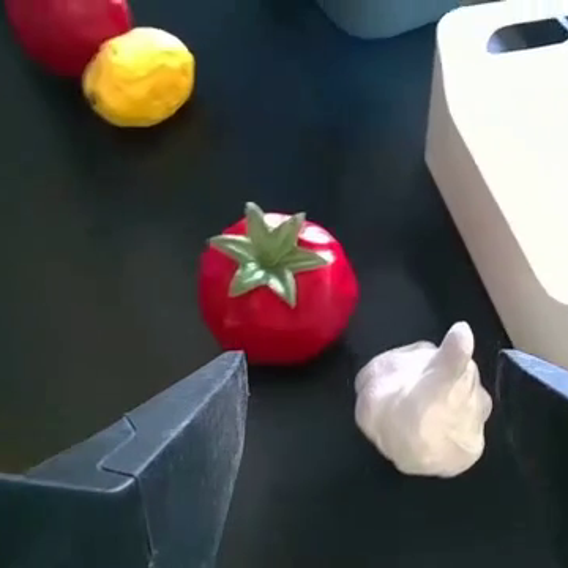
### If the aim is to nudge the tomato located at (276,287) so it ends up nearer the garlic bulb located at (423,414), should the gripper contact the tomato located at (276,287) on its right or left side from the camera's perspective?
left

### If this shot were printed on clear film and looked at from the back, would the garlic bulb located at (423,414) appear on the left or right of the tomato located at (276,287)?
left

### If someone viewed this photo upside down, would the tomato located at (276,287) look higher than the garlic bulb located at (423,414) to them?
no

### After mirroring the image top-to-bottom, which would appear higher, the tomato located at (276,287) or the garlic bulb located at (423,414)?
the garlic bulb

